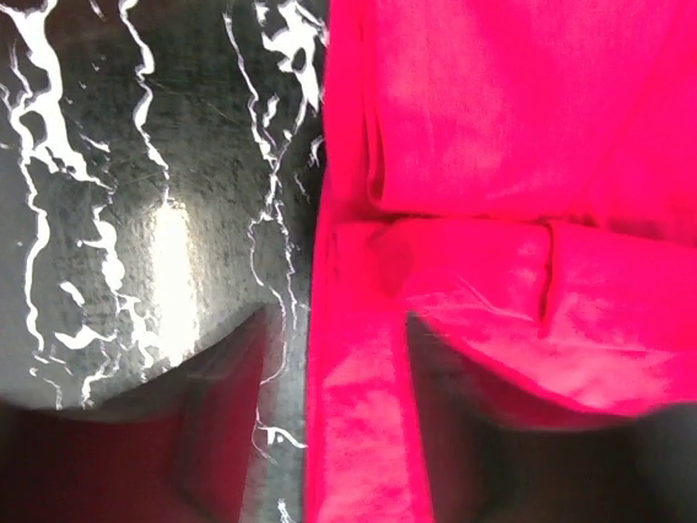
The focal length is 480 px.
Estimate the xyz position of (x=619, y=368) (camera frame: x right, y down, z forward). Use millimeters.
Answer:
(122, 48, 216)

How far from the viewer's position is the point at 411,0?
0.17 m

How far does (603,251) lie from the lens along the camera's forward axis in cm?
18.2

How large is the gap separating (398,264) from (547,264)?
0.186 feet

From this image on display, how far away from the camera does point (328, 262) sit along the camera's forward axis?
0.20m

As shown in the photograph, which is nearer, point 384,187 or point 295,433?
point 384,187

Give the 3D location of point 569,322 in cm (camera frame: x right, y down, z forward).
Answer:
(8.4, 2.3, 18.1)

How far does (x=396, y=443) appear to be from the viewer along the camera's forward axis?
217mm

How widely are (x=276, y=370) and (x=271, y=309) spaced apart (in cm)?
2.9

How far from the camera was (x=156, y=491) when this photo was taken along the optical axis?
0.06 meters

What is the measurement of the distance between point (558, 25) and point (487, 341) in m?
0.13

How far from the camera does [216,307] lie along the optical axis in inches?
8.15

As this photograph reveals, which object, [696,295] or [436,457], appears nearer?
[436,457]

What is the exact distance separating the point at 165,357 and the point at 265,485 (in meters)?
0.08

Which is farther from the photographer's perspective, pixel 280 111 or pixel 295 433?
pixel 295 433

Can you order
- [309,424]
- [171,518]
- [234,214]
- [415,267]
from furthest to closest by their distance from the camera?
[309,424], [234,214], [415,267], [171,518]

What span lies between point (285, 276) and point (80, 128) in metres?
0.10

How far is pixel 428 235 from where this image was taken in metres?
0.18

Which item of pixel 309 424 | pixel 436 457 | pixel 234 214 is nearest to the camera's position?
pixel 436 457

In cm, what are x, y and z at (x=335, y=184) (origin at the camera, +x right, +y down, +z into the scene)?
(-0.5, -3.1, 19.1)

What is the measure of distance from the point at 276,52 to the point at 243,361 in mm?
135

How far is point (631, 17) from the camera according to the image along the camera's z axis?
174 millimetres

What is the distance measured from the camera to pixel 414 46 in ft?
0.57
